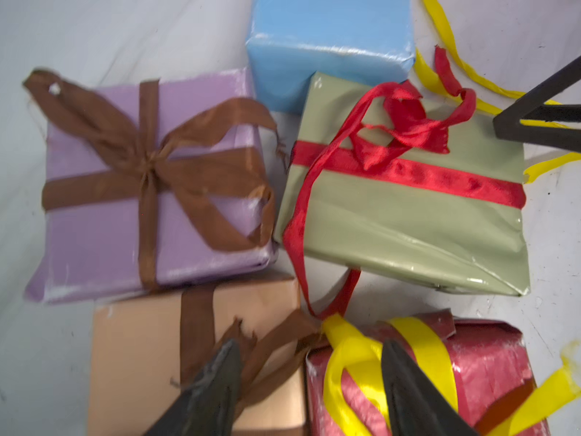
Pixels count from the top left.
vertical TCP jog to the smooth light blue box at <348, 40> in wrist frame:
Up 11.5 cm
lateral and vertical TCP move to the glossy olive green box at <423, 237>:
Right 7.3 cm and up 0.0 cm
end effector tip to the loosened red ribbon at <370, 161> distance:
12.2 cm
end effector lateral offset to the smooth light blue box at <348, 40>:
Right 2.5 cm
fingertip approach distance the smooth light blue box at <348, 40>:
16.0 cm
the yellow ribbon at <426, 73> left/right of gripper:
Right
